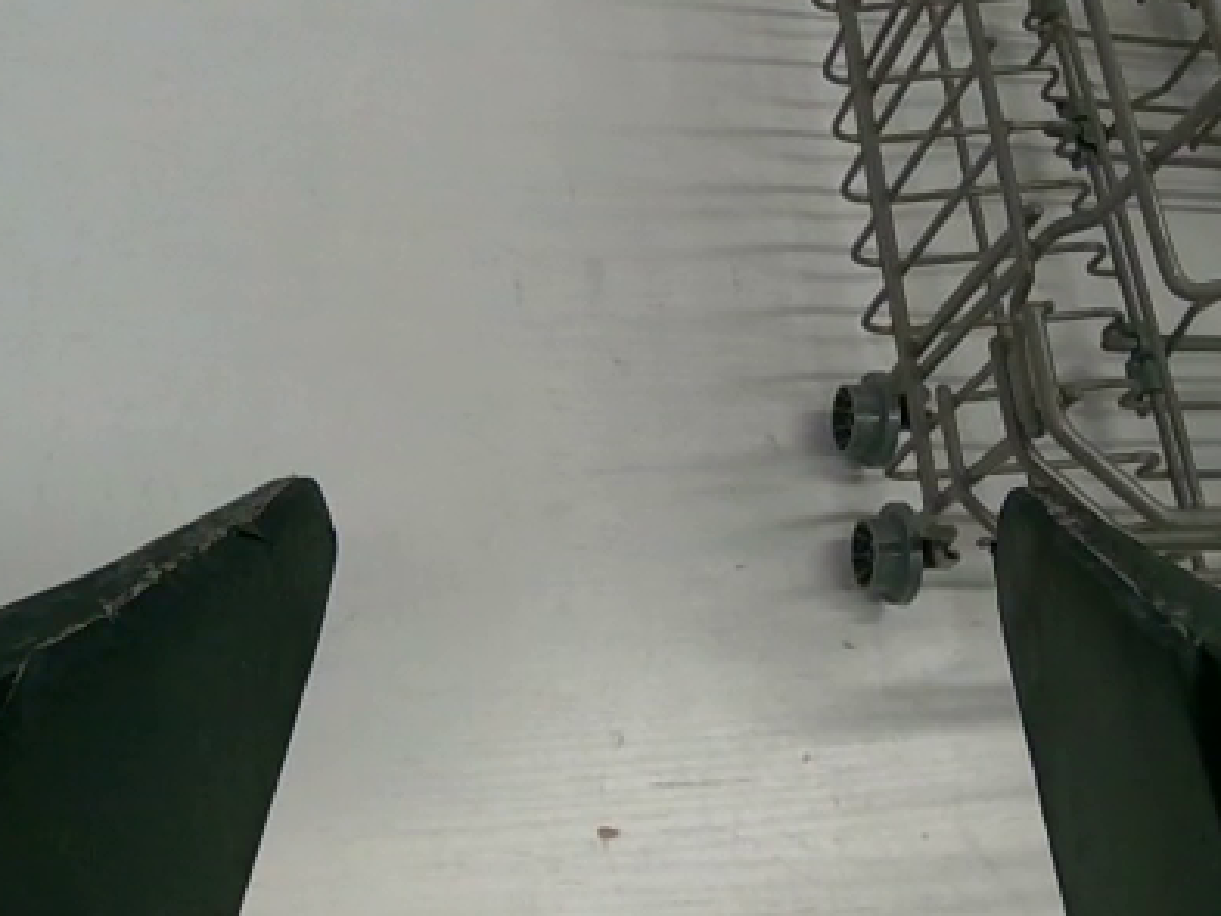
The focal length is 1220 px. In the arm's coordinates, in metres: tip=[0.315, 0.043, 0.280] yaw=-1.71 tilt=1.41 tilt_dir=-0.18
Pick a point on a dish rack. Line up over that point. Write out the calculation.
Dish rack: pixel (1175, 268)
Spot straight below the gripper: (498, 844)
Gap right in the picture: about 0.135 m
Gap up in the picture: about 0.105 m
Picture right, in the arm's axes = (cos(yaw), sin(yaw)) = (cos(-1.71), sin(-1.71)) = (-0.139, -0.990)
Picture up, in the arm's axes = (-sin(yaw), cos(yaw)) = (0.990, -0.139)
Move = gap right * picture right + gap up * picture up = 0.135 * (-0.139, -0.990) + 0.105 * (0.990, -0.139) = (0.085, -0.148) m
Goal = tip + move = (0.315, 0.043) + (0.085, -0.148) = (0.400, -0.105) m
Distance to move = sqrt(0.085^2 + (-0.148)^2) = 0.171 m
Lined up to begin with (within 0.02 m)? 0.171 >= 0.02, so no
